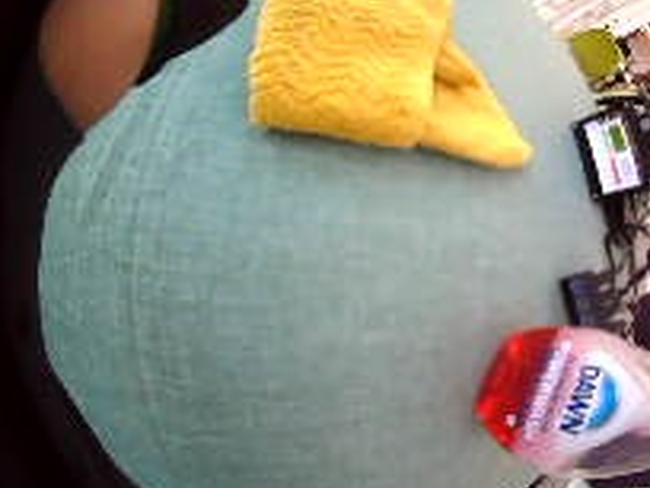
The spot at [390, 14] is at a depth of 118 millimeters.
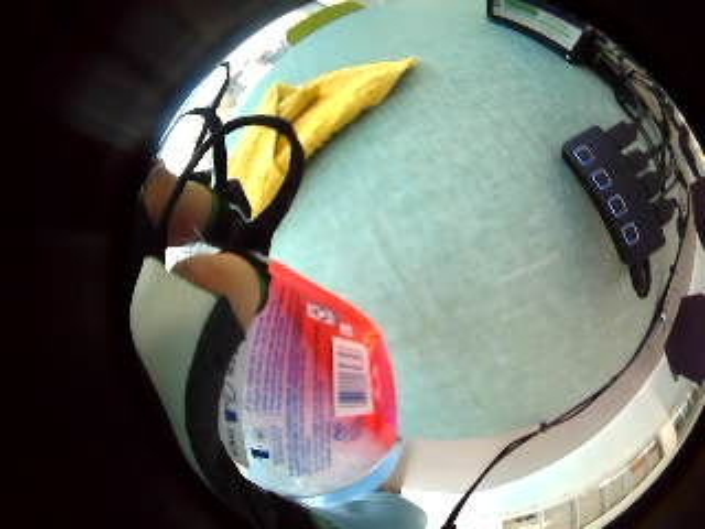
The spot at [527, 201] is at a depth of 103 millimeters.
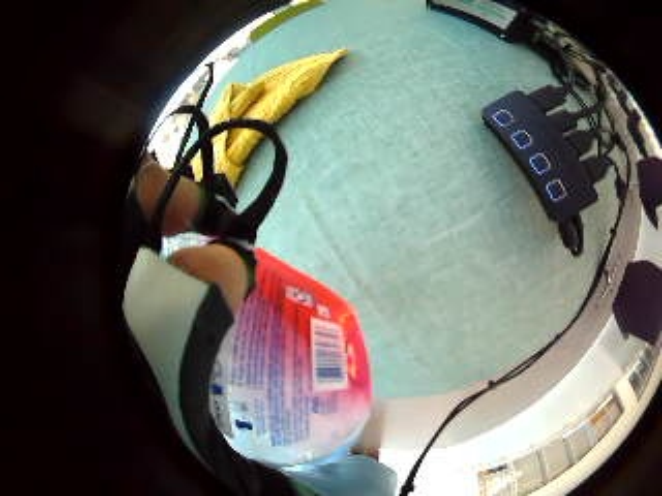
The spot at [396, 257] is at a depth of 140 millimeters.
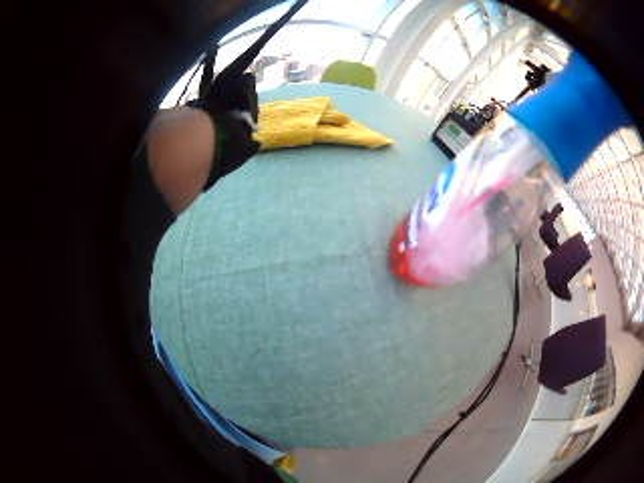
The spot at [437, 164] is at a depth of 318 millimeters.
